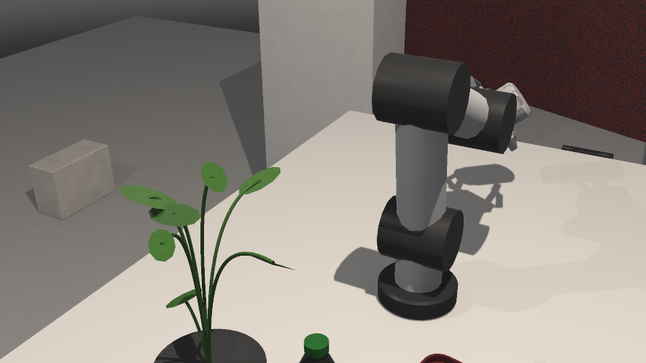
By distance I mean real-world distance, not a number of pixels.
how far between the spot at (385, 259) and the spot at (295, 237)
The 3D distance between the spot at (385, 259) and the spot at (295, 237) comes to 18.3 centimetres.
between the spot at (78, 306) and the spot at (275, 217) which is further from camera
Of the spot at (78, 306) and the spot at (275, 217), the more distant from the viewpoint is the spot at (275, 217).
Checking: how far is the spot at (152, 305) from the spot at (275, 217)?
The real-world distance between the spot at (152, 305) and the spot at (275, 217) is approximately 34.1 centimetres.
